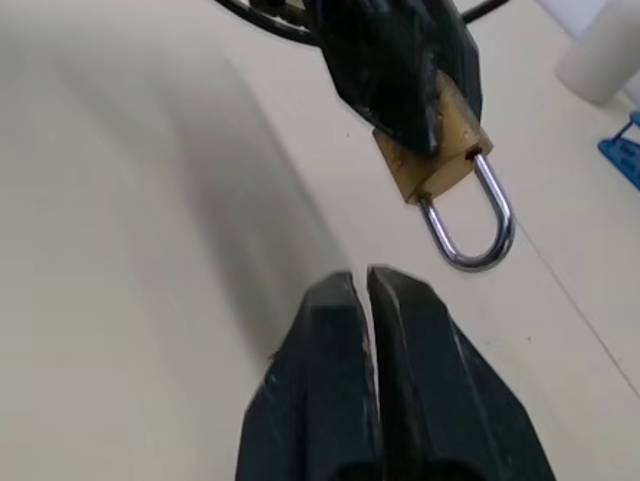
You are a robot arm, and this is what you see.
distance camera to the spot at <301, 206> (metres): 0.309
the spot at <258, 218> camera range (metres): 0.288
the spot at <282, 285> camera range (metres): 0.267
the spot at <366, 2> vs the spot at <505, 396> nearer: spot at <505, 396>
